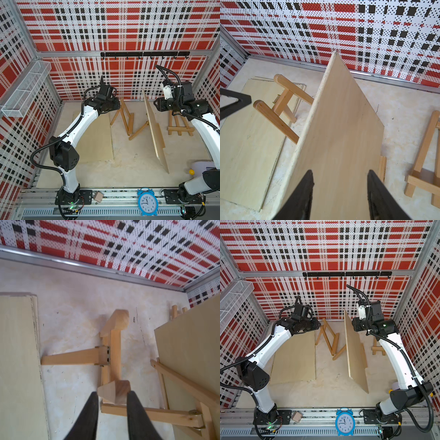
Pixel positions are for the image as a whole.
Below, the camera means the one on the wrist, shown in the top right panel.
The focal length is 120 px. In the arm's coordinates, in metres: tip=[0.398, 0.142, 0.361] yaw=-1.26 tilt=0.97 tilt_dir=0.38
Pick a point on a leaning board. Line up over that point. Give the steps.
Leaning board: pixel (341, 124)
Where the gripper would land: (346, 179)
Offset right in the picture ≈ -0.003 m
Offset up in the picture ≈ 0.076 m
Picture right, in the arm's axes = (cos(yaw), sin(yaw)) = (cos(-1.26), sin(-1.26)) = (0.306, -0.952)
Picture up, in the arm's axes = (-sin(yaw), cos(yaw)) = (0.952, 0.306)
Move = offset right × picture right + offset up × picture up = -0.003 × (0.306, -0.952) + 0.076 × (0.952, 0.306) = (0.071, 0.026) m
Target = tip + move = (0.398, 0.142) + (0.071, 0.026) = (0.469, 0.168) m
Distance to move = √(0.071² + 0.026²) = 0.076 m
Lined up before the move (within 0.02 m)? 0.076 ≥ 0.02, so no
